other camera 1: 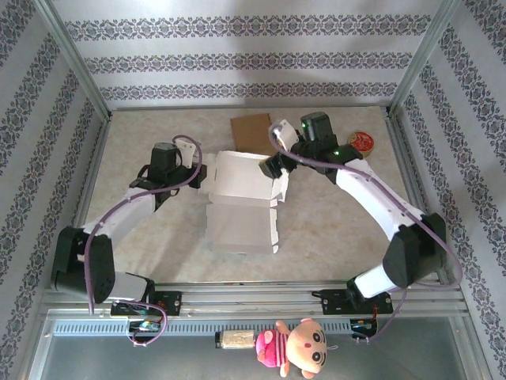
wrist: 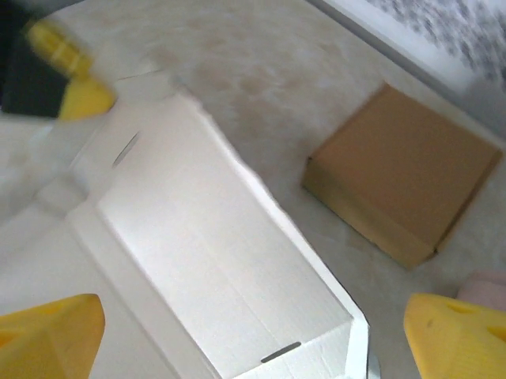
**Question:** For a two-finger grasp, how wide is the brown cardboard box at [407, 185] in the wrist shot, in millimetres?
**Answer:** about 147 mm

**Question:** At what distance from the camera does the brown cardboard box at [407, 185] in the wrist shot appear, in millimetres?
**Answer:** about 309 mm

